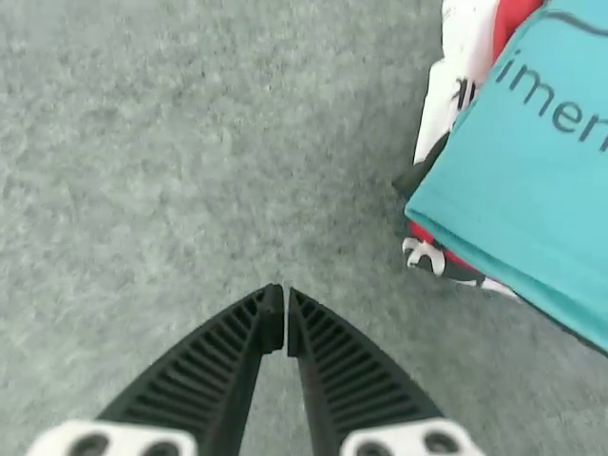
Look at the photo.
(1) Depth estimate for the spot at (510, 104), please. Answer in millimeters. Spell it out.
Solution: One hundred eighty-nine millimetres
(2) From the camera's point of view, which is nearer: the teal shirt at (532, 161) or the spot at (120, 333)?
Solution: The teal shirt at (532, 161)
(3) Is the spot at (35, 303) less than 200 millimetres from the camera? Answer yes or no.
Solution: No
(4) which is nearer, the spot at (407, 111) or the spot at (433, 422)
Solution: The spot at (433, 422)
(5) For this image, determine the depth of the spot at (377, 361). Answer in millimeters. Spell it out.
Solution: Ninety-eight millimetres
